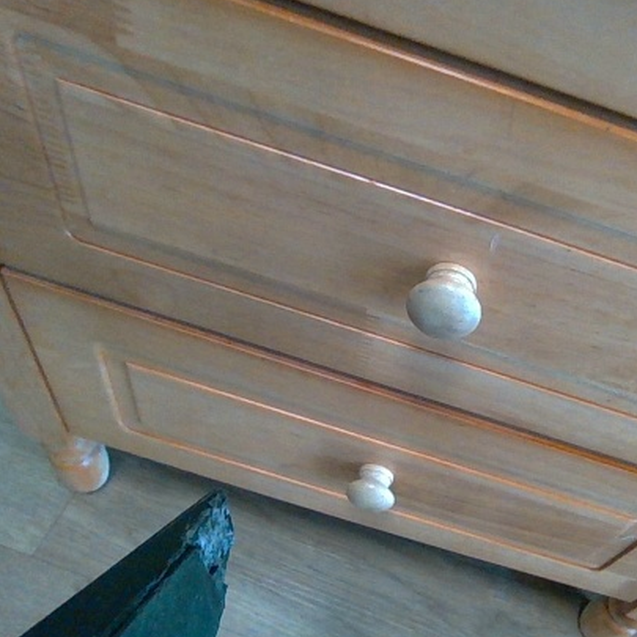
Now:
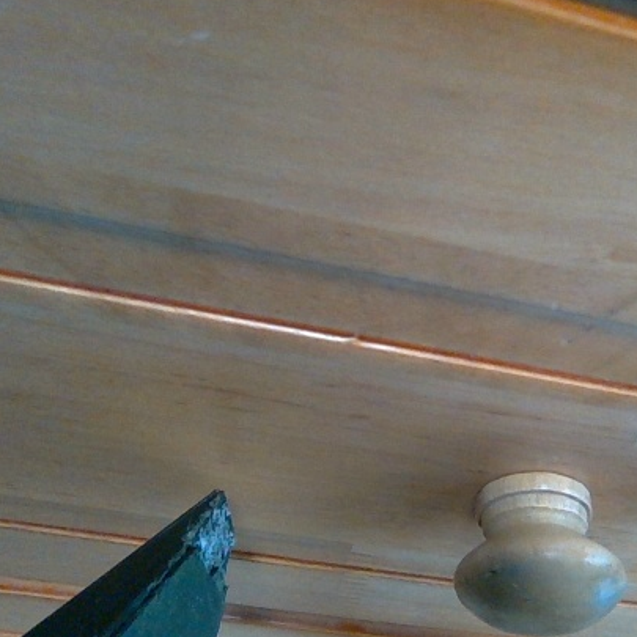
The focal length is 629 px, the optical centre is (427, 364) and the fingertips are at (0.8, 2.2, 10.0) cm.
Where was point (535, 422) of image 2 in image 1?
[446, 231]
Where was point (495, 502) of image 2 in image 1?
[430, 274]
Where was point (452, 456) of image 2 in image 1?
[413, 249]
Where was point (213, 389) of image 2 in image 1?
[317, 201]
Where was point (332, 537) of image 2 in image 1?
[358, 300]
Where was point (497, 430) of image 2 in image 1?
[431, 235]
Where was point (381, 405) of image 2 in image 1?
[382, 215]
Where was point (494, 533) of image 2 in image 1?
[425, 281]
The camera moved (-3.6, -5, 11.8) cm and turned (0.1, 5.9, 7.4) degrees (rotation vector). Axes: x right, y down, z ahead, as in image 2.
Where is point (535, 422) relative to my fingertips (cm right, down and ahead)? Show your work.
Same point in image 1: (446, 231)
Lens distortion: small
With the camera's turn undone = (446, 231) rotated by (-0.1, -5.9, -7.4) degrees = (364, 235)
Disparity in y = 235 - 422 = -187 px
Pixels from centre = 235 - 364 = -129 px
Depth = (focal length * move down - pixels from centre * move ahead) / disparity = (629 * (-5) - (-129) * 11.8) / (-187) = (-3145 - (-1522.2)) / (-187) = -1622.8 / (-187) = 8.7 cm
Right of the camera = (x - centre x) * depth / focal length = (535 - 427) * 8.7 / 629 = 1.5 cm
Down from the camera = (y - centre y) * depth / focal length = (422 - 364) * 8.7 / 629 = 0.8 cm
From the fingertips = (right, down, depth) - fingertips = (1.5, 0.8, 8.7) - (0.8, 2.2, 10.0) = (0.7, -1.4, -1.3) cm
Is that point where the fingertips would close? no
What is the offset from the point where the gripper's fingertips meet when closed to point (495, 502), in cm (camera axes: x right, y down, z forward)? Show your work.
Same point in image 1: (430, 274)
Lens distortion: small
With the camera's turn undone = (430, 274) rotated by (-0.1, -5.9, -7.4) degrees = (354, 279)
Disparity in y = 279 - 502 = -223 px
Pixels from centre = 279 - 364 = -85 px
Depth = (focal length * move down - pixels from centre * move ahead) / disparity = (629 * (-5) - (-85) * 11.8) / (-223) = (-3145 - (-1003)) / (-223) = -2142 / (-223) = 9.6 cm
Right of the camera = (x - centre x) * depth / focal length = (495 - 427) * 9.6 / 629 = 1.0 cm
Down from the camera = (y - centre y) * depth / focal length = (502 - 364) * 9.6 / 629 = 2.1 cm
From the fingertips = (right, down, depth) - fingertips = (1.0, 2.1, 9.6) - (0.8, 2.2, 10.0) = (0.2, -0.1, -0.4) cm
Is that point where the fingertips would close? yes
